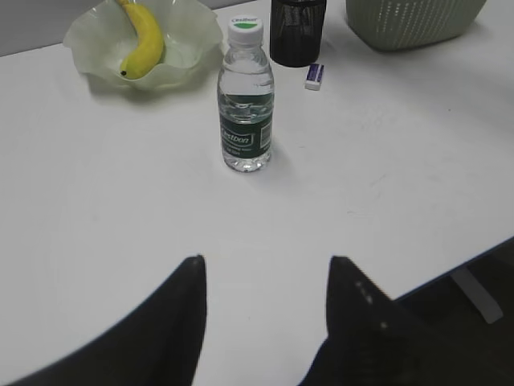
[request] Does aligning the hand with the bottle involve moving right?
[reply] no
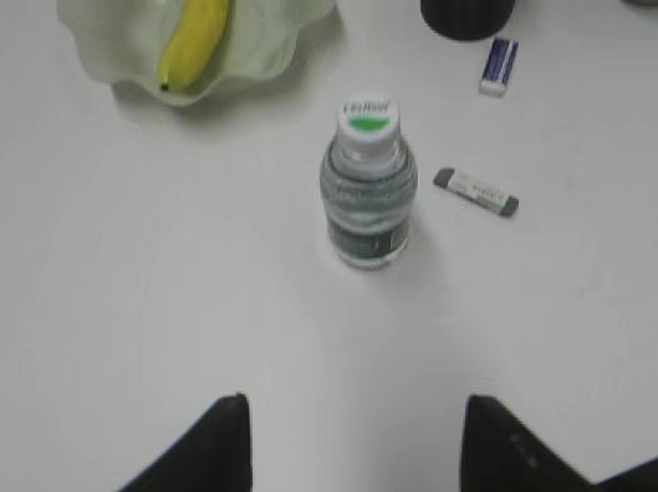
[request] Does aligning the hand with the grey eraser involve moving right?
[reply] yes
